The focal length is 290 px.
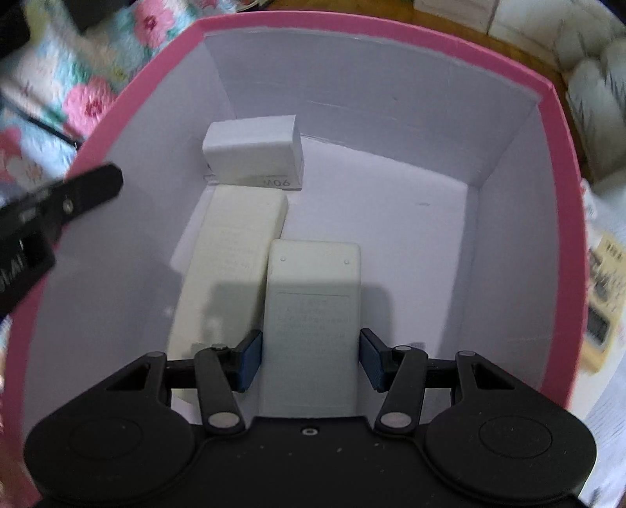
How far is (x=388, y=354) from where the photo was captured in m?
0.100

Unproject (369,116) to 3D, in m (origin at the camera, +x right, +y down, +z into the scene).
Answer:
(0.038, -0.097, 0.163)

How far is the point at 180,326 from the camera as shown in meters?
0.153

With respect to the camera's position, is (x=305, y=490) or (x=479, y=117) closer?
(x=305, y=490)

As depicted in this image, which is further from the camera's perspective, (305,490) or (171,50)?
(171,50)

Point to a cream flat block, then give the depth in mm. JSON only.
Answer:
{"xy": [231, 254], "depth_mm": 162}

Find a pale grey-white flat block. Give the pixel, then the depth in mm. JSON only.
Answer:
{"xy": [313, 313], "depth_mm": 134}

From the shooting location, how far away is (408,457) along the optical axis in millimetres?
46

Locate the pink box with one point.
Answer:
(563, 164)

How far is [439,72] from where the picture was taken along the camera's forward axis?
0.356 ft

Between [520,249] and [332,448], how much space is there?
0.116m

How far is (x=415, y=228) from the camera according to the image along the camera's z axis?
0.182 m

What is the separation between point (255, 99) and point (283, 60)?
0.048 m

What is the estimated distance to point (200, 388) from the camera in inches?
2.74

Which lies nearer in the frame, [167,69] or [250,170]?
[167,69]

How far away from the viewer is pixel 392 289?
0.573 ft

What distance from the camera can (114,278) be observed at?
14.2cm

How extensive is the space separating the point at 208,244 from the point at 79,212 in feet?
0.265

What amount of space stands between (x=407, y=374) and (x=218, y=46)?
194mm

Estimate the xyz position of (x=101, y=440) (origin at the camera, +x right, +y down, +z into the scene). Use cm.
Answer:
(-4.3, 3.5, 4.1)
